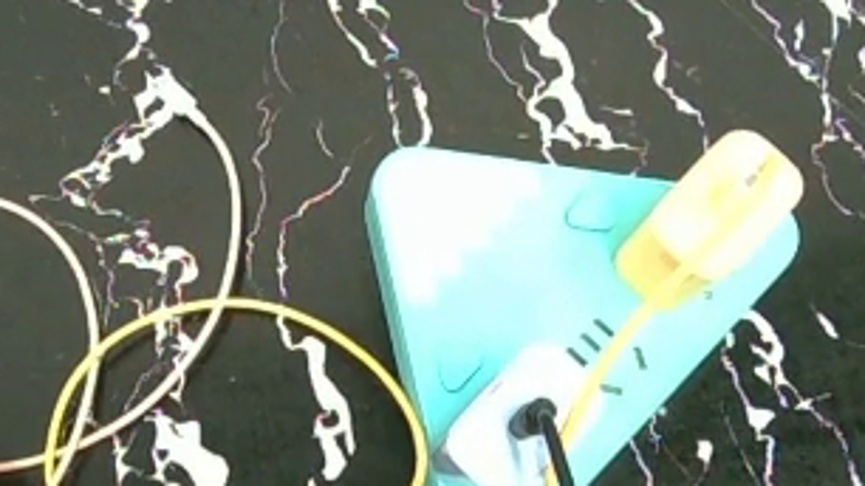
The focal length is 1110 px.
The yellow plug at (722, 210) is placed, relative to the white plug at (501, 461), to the right in this shot.
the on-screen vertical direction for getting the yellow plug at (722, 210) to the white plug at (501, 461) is down
